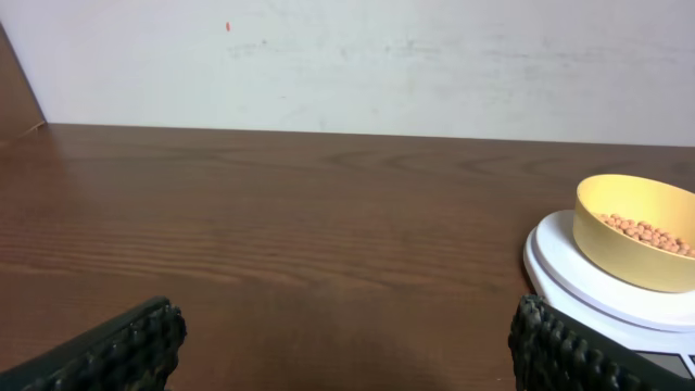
**Question:** what's the forward distance to the scale located at (643,316) from the fingertips along the gripper's axis
(in millimeters)
**Answer:** 122 millimetres.

**Question:** Euclidean distance, fingertips → the pale-yellow bowl located at (635,197) (millimeters)?
**Answer:** 356 millimetres.

**Question:** Looking at the image, how far left or right of the fingertips is the scale located at (643,316) (millimeters)?
**Answer:** Right: 217 millimetres.

